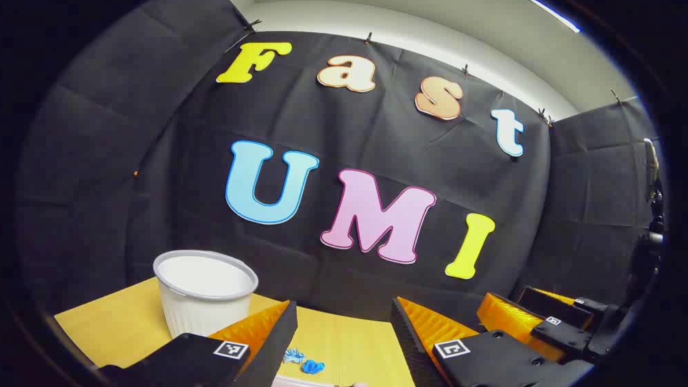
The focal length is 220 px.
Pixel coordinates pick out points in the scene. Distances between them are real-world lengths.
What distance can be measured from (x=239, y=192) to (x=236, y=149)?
0.17 meters

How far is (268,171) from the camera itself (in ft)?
2.11

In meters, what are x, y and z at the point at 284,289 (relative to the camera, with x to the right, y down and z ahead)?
(-0.188, 0.336, 0.603)

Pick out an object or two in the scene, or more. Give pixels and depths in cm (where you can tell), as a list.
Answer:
- white bin [205, 301]: 24.2 cm
- black cloth wall [383, 138]: 67.7 cm
- desk [109, 323]

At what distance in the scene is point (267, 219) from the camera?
24.55 inches

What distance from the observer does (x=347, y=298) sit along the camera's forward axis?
0.61 m

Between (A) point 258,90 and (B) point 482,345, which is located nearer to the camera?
(B) point 482,345

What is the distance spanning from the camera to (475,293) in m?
0.63

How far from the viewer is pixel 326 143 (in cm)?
66.5

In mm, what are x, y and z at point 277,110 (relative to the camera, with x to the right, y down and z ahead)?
(-220, -322, 671)

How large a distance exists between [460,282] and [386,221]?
1.246 ft

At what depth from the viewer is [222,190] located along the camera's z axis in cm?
62.5

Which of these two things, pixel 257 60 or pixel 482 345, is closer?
pixel 482 345

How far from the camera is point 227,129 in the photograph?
2.139 ft

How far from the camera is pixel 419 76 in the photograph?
729mm

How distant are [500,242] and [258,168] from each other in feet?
2.98

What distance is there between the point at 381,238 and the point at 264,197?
37.9 centimetres
